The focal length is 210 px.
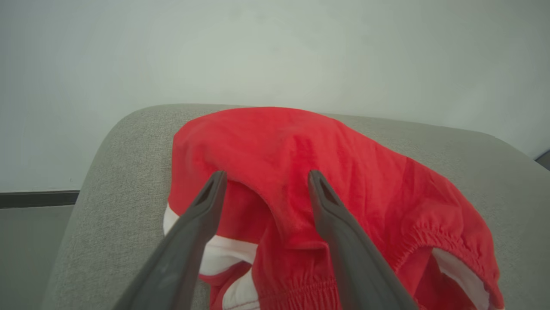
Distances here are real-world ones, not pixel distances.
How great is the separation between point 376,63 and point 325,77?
9.8 cm

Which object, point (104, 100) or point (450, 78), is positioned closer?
point (104, 100)

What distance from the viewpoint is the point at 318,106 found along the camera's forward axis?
1.442 ft

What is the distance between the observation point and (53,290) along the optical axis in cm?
13.1

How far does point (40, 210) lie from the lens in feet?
1.429

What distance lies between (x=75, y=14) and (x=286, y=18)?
11.14 inches

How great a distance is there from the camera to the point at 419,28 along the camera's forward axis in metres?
0.350

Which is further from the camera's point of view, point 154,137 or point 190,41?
point 190,41

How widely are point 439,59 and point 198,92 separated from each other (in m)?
0.465

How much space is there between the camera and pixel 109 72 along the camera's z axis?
1.042ft

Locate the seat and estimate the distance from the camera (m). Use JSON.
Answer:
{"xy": [120, 150], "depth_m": 0.215}

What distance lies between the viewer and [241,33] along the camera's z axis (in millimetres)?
315

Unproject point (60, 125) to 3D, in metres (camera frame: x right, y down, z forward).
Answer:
(-0.382, -0.080, 0.359)

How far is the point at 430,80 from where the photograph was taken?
0.443m

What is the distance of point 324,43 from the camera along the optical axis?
1.140ft

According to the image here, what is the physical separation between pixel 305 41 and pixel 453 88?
1.285ft

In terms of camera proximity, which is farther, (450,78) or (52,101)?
(450,78)

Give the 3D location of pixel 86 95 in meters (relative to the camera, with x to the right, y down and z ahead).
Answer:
(-0.311, -0.122, 0.334)
